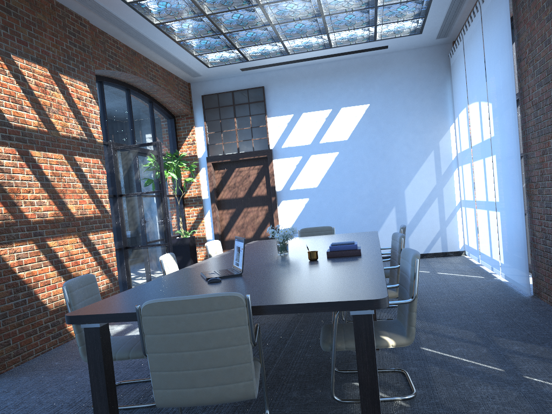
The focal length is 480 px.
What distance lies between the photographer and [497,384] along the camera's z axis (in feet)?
10.3

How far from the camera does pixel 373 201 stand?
939cm

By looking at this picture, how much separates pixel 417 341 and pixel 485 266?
151 inches

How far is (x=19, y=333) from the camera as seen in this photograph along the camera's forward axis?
468cm

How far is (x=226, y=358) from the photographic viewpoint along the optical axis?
232 cm

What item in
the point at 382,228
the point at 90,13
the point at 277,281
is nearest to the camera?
the point at 277,281

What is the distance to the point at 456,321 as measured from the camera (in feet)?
15.5

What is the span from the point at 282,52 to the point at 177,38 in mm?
2035

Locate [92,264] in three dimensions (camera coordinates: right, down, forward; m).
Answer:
(-2.30, 0.49, 5.98)

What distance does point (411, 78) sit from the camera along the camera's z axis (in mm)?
9101

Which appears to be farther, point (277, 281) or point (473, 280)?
point (473, 280)

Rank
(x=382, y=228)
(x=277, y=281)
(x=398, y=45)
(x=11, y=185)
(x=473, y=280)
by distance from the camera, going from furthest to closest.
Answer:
(x=382, y=228)
(x=398, y=45)
(x=473, y=280)
(x=11, y=185)
(x=277, y=281)

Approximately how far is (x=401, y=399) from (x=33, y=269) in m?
3.89

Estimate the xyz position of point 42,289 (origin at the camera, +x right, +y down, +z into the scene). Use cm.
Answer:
(-247, 67, 506)

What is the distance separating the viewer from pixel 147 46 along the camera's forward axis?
7.53 meters

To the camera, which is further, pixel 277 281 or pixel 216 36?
pixel 216 36

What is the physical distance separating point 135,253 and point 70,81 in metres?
2.82

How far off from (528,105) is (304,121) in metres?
5.00

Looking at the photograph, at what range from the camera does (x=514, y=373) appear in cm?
330

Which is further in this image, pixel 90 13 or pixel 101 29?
pixel 101 29

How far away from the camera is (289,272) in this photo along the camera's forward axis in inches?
138

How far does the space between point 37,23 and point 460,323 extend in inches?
218

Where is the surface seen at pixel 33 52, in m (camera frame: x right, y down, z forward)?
(-2.66, -1.90, 5.24)
